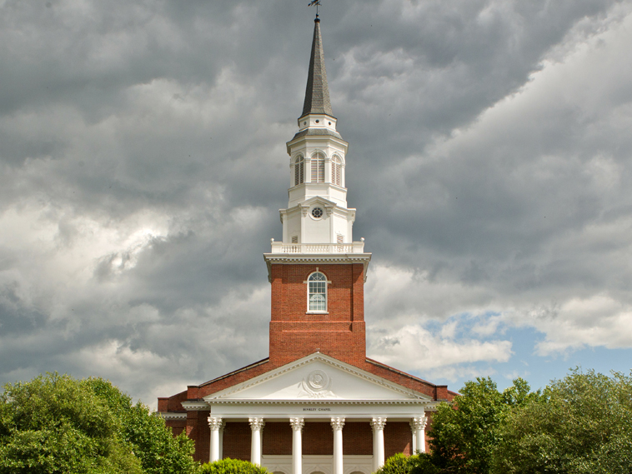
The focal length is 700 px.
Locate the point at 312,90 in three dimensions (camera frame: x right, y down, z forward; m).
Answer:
(-0.31, -11.71, 56.78)

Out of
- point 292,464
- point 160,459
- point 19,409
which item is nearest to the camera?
point 19,409

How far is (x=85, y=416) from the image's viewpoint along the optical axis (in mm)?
24825

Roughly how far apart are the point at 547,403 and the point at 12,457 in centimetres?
1965

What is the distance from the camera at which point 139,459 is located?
100 ft

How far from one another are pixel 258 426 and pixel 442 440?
13731mm

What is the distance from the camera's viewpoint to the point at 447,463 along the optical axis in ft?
125

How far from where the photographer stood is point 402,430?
49.2m

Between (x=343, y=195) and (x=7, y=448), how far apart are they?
36016 mm

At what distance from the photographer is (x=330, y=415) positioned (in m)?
46.4

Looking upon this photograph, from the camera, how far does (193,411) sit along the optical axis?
4937 cm

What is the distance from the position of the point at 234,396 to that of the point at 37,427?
2351cm

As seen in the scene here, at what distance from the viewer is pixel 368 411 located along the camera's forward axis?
46.5 meters

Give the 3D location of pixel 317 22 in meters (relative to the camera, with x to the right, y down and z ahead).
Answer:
(0.09, -18.20, 60.42)

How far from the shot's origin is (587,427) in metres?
24.3

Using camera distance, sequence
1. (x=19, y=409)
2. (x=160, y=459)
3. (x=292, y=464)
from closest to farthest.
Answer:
(x=19, y=409), (x=160, y=459), (x=292, y=464)

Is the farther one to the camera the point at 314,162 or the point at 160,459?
the point at 314,162

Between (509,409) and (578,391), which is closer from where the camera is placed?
(578,391)

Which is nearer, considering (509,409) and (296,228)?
(509,409)

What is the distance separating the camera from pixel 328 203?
2077 inches

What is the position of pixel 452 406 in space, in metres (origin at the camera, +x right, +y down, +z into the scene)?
(7.63, 9.48, 39.10)

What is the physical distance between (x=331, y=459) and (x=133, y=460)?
24.5 metres

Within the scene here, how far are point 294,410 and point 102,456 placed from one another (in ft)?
75.5
